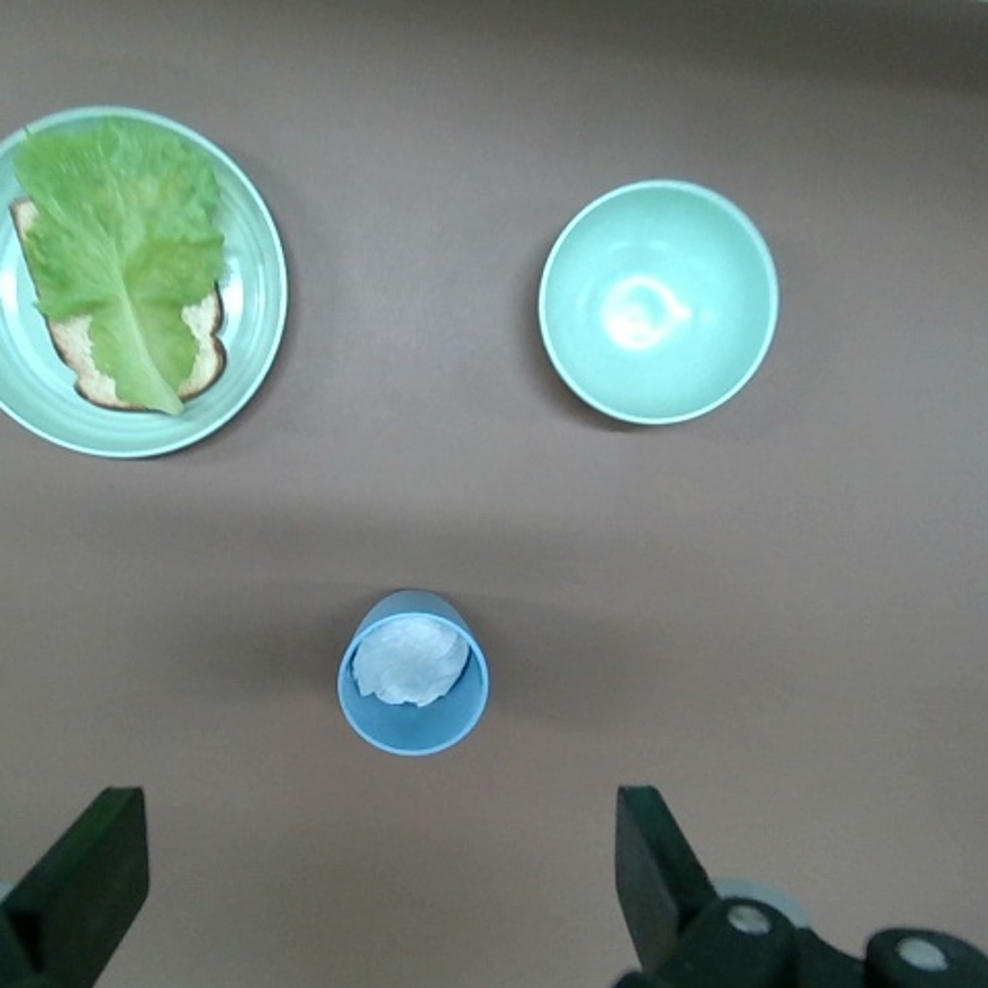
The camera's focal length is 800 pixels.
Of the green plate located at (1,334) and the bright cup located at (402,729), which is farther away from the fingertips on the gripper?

The green plate

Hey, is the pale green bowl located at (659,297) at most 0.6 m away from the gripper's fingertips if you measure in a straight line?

Yes

